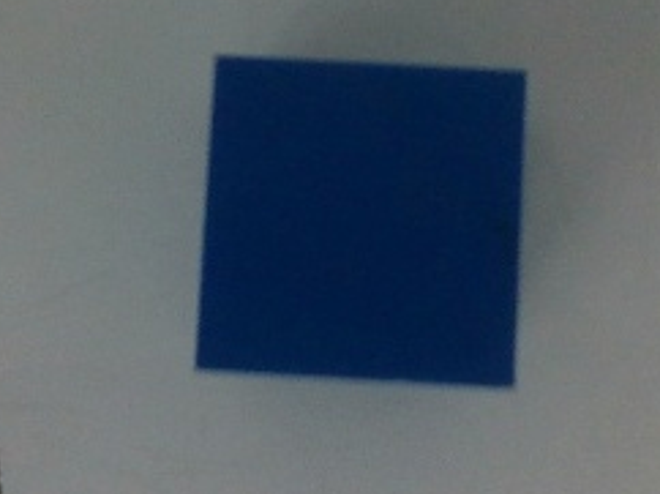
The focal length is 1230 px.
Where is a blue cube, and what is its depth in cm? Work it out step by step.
Position in the image: (361, 219)
Edge pixels: (354, 377), (371, 63)
Span in the image = √((371 - 354)² + (377 - 63)²) = 314 px
True span ≈ 4.8 cm
Depth = focal length × true span / span in the image = 1230 × 4.8 / 314 = 18.8 cm
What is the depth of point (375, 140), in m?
0.188
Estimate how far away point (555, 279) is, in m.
0.236
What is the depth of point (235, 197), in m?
0.189
